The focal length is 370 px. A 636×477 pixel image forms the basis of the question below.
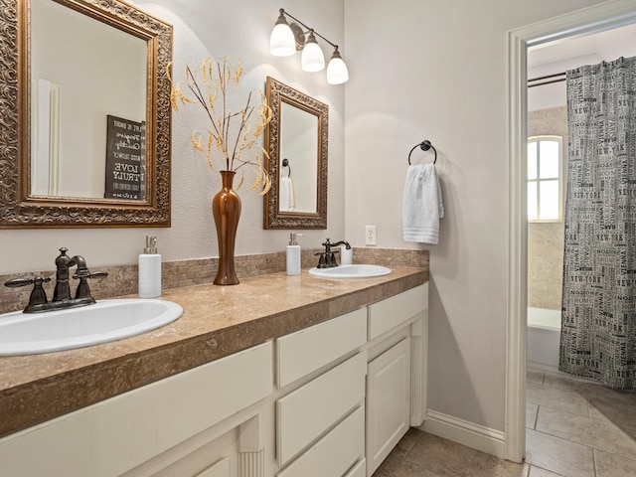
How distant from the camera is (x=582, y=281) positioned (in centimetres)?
260

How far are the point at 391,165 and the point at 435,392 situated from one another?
1.27 m

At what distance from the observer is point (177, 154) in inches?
53.9

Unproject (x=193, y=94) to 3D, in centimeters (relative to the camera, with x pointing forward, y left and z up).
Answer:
(142, 48, 55)

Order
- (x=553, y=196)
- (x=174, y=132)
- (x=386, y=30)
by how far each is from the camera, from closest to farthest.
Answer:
(x=174, y=132) → (x=386, y=30) → (x=553, y=196)

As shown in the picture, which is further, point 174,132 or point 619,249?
point 619,249

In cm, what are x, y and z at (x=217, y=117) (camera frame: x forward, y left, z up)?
(151, 41, 49)

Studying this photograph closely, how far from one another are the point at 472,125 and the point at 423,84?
0.36 metres

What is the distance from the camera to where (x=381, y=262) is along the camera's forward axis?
214 cm

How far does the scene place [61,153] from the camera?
3.52 ft

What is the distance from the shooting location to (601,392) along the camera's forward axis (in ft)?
8.00

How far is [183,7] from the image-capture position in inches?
54.2

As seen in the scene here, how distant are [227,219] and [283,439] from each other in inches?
30.7

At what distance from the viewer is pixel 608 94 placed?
253 centimetres

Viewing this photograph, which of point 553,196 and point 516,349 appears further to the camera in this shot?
point 553,196

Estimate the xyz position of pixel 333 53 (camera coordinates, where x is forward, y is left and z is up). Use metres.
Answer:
(2.12, -0.09, 1.06)

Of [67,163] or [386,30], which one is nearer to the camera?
[67,163]

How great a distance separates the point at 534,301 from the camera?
3301 mm

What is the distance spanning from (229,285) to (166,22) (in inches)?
38.4

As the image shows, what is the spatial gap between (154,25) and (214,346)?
3.72 feet

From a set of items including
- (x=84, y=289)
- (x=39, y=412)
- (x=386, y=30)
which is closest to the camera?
(x=39, y=412)

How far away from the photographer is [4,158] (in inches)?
37.5

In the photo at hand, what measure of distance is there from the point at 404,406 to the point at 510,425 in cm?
50
